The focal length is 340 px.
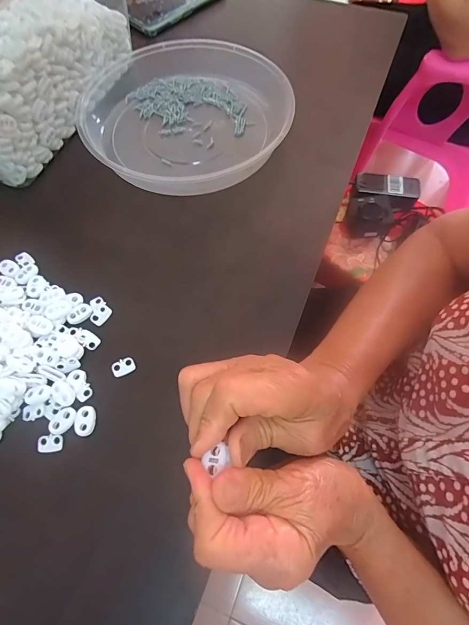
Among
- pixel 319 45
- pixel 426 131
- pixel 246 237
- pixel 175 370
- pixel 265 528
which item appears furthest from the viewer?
pixel 426 131

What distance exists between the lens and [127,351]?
0.296 metres

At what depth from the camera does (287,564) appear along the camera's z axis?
0.166 meters

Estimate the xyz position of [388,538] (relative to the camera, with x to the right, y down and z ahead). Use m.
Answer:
(0.097, 0.142, 0.215)

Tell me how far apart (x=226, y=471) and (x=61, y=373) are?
17.2cm

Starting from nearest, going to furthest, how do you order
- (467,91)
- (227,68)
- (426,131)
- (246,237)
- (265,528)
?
(265,528) < (246,237) < (227,68) < (467,91) < (426,131)

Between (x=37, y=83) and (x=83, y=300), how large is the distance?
224mm

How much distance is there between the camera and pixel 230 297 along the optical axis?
12.44 inches

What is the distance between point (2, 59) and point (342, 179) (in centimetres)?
34.9

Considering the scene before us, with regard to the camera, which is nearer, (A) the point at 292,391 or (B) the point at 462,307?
(A) the point at 292,391

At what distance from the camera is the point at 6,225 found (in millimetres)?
363

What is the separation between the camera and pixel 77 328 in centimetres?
30.4

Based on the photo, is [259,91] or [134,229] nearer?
[134,229]

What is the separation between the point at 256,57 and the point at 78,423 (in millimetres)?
448

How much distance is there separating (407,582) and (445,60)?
83.6cm

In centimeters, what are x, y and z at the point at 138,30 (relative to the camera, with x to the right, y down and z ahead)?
(-14.0, -41.2, 49.9)

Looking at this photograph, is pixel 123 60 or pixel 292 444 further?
pixel 123 60

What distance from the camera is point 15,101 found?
1.077ft

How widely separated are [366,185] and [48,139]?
0.598m

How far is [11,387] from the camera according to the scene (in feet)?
0.881

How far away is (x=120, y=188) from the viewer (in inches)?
14.72

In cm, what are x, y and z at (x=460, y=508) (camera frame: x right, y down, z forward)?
(14.0, 12.1, 21.2)

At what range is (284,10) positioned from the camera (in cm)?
56.5
